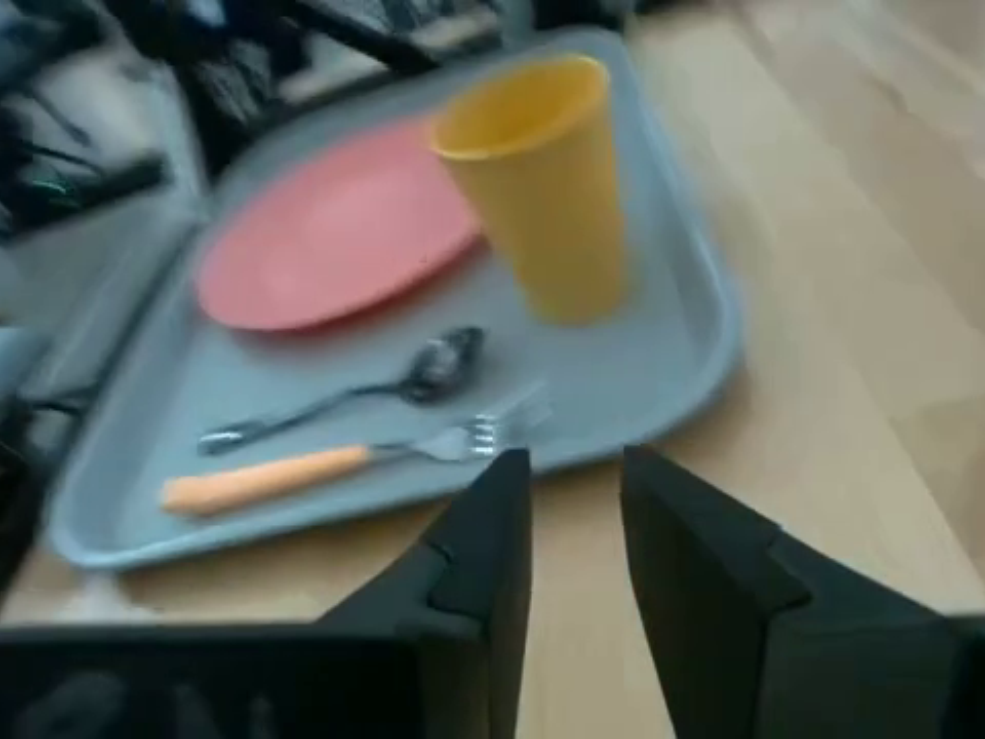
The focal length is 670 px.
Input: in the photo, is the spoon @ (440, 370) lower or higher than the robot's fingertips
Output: Higher.
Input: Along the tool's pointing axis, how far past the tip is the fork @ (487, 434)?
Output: 177 millimetres.
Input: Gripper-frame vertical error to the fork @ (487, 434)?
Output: 77 millimetres down.
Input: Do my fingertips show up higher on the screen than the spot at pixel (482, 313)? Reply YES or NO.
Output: NO.
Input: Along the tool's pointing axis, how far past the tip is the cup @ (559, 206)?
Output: 193 millimetres.
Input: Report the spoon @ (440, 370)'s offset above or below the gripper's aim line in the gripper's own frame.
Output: 61 millimetres down.
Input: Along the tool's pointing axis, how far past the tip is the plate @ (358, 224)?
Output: 404 millimetres.
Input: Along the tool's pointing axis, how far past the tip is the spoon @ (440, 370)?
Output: 217 millimetres.
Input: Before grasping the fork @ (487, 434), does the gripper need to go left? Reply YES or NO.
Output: YES.
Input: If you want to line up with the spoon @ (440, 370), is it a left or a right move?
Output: Left.
